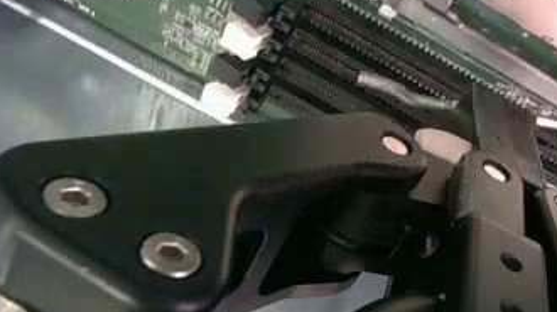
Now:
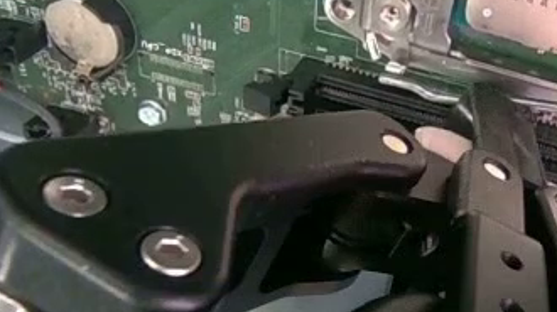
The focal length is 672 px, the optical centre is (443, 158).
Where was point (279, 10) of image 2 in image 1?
out of view
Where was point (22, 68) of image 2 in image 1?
out of view
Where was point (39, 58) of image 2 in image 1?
out of view
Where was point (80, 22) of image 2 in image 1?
out of view
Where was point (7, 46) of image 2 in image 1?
out of view
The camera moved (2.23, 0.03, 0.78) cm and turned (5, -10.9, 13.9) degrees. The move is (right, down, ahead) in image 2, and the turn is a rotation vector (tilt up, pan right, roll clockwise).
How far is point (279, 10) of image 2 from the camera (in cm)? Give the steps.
Same point in image 1: out of view, so can't triangulate
Depth: about 16.0 cm
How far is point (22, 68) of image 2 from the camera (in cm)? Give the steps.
Same point in image 1: out of view, so can't triangulate
Depth: about 18.9 cm
